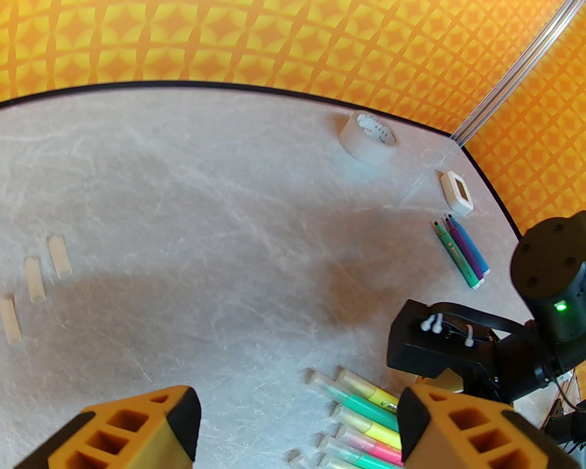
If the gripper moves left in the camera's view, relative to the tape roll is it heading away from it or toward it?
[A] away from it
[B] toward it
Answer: [A] away from it
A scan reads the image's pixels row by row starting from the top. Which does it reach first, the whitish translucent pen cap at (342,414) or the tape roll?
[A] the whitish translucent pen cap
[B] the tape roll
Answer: [B] the tape roll
